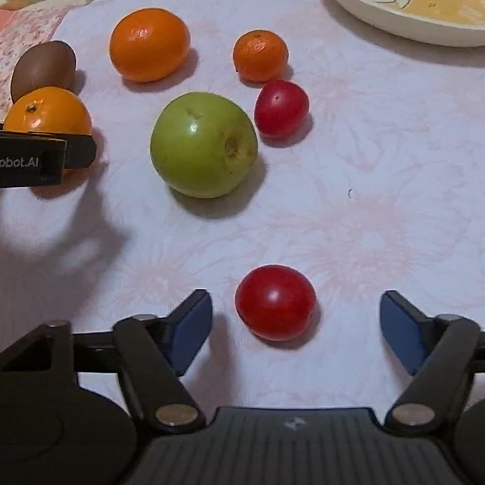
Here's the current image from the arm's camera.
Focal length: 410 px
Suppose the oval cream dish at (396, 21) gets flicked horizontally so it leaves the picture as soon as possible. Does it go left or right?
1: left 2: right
2

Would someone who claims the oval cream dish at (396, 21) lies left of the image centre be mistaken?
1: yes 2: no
1

